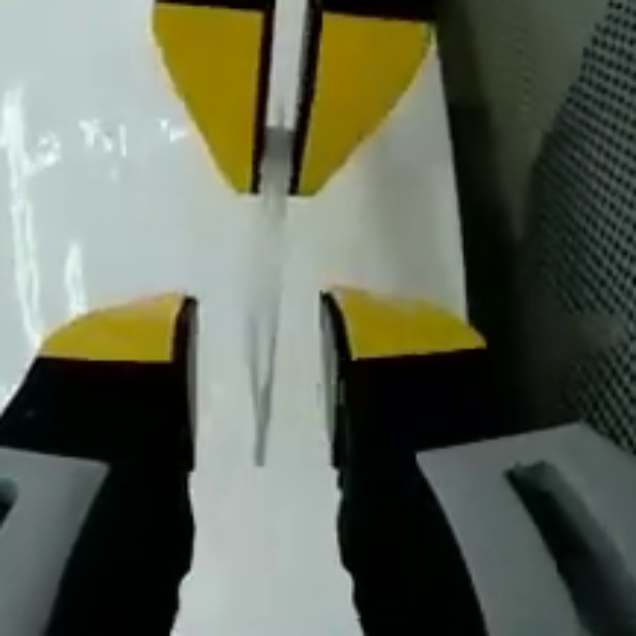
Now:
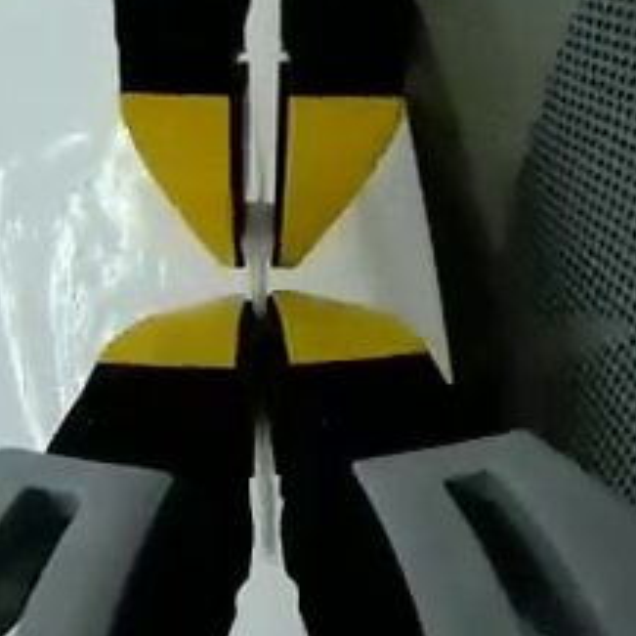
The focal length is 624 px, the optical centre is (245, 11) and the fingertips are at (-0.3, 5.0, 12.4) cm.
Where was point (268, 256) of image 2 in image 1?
[285, 184]
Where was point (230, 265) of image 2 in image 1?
[244, 191]
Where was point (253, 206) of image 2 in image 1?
[273, 131]
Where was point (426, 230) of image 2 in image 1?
[452, 212]
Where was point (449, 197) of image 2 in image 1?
[476, 183]
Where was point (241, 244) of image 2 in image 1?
[259, 169]
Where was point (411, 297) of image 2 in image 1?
[442, 289]
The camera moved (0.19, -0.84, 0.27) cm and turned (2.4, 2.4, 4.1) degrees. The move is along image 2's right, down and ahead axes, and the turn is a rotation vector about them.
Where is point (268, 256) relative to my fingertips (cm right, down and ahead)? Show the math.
In image 1: (285, 184)
Lens distortion: too large to triangulate
Estimated depth ≈ 13.5 cm
Right of the camera ≈ 0.5 cm
Down from the camera ≈ 5.6 cm
From the fingertips = (right, down, depth) - fingertips = (0.5, 5.6, 13.5) - (-0.3, 5.0, 12.4) = (0.8, 0.6, 1.1) cm
Between the fingers? maybe
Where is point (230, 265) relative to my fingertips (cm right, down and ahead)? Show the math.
In image 1: (244, 191)
Lens distortion: too large to triangulate
Estimated depth ≈ 13.4 cm
Right of the camera ≈ -0.4 cm
Down from the camera ≈ 5.8 cm
From the fingertips = (right, down, depth) - fingertips = (-0.4, 5.8, 13.4) - (-0.3, 5.0, 12.4) = (-0.1, 0.8, 1.0) cm
Between the fingers? maybe
